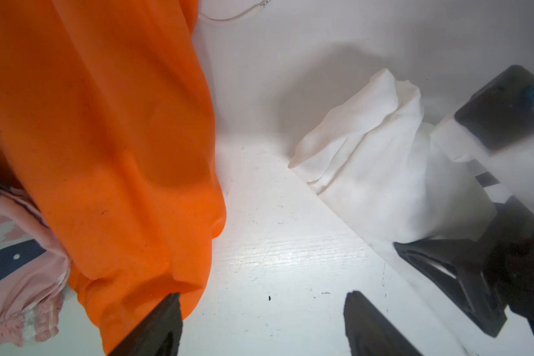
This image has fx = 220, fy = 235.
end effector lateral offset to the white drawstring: left by 1.4 cm
